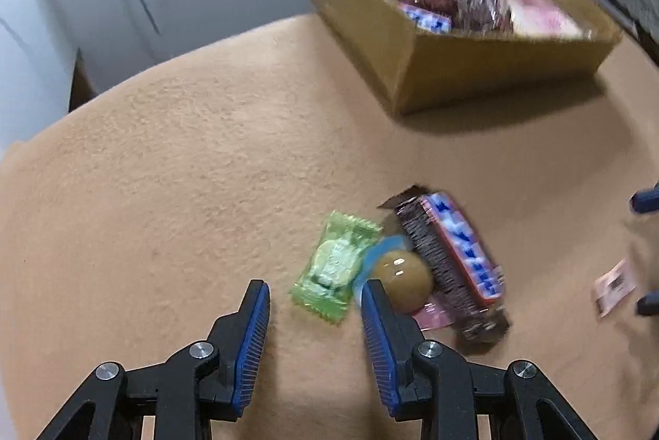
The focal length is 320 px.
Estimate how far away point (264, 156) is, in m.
0.16
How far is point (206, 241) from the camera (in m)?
0.14
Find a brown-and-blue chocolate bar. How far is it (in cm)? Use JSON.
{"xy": [452, 258], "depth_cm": 11.6}
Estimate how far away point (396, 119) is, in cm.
17.3
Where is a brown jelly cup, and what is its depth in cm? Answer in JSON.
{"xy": [400, 279], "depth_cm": 12.3}
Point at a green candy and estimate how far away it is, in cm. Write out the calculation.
Location: (337, 261)
Edges: (314, 309), (360, 217)
Size in the image = √((360 − 314)² + (309 − 217)²) = 103 px
True size ≈ 4.6 cm
Depth = focal length × true size ÷ size in the image = 320 × 4.6 ÷ 103 = 14.3 cm
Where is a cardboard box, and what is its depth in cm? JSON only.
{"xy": [431, 67], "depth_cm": 13.7}
